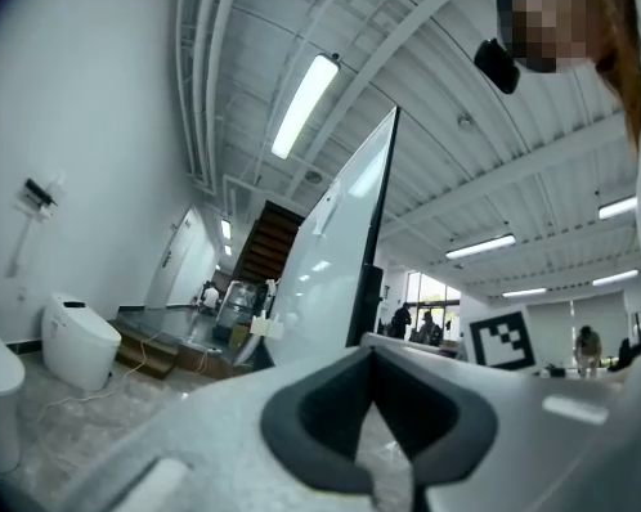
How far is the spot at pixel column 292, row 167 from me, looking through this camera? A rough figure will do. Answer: About 2.5 m.
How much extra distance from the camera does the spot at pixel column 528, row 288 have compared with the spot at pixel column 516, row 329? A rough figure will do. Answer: My estimate is 2.6 m.
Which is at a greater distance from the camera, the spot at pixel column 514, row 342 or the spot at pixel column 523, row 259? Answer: The spot at pixel column 523, row 259 is further away.
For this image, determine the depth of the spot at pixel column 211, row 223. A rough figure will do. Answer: Around 4.4 m.
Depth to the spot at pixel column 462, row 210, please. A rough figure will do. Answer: The depth is 2.1 m.
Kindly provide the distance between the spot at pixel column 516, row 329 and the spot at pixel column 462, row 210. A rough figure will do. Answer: Close to 2.8 m.
